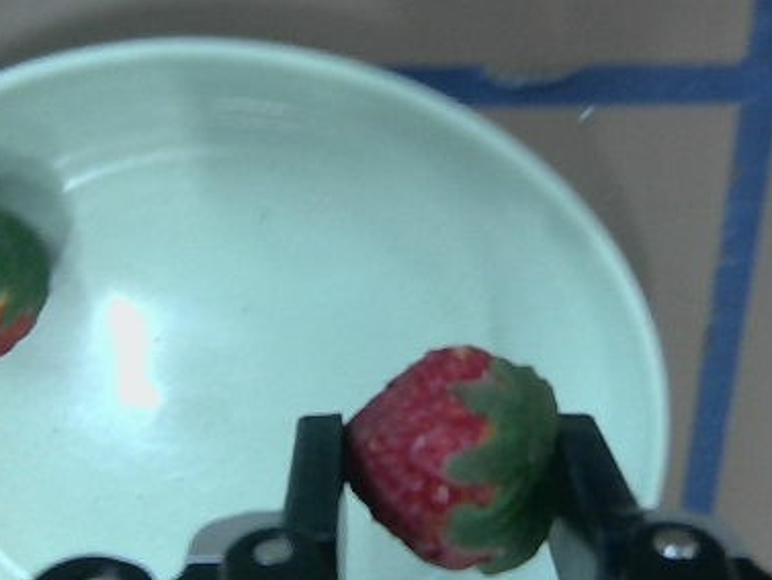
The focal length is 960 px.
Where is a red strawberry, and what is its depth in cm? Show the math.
Location: (449, 451)
Edge pixels: (441, 565), (459, 346)
Span in pixels = √((459 - 441)² + (565 - 346)²) = 220 px
True span ≈ 3.2 cm
Depth = focal length × true span / span in pixels = 960 × 3.2 / 220 = 14.0 cm
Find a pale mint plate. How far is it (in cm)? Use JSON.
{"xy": [275, 222], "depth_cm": 21.0}
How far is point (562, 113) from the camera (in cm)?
21.3
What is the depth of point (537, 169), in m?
0.190
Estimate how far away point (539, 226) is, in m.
0.205
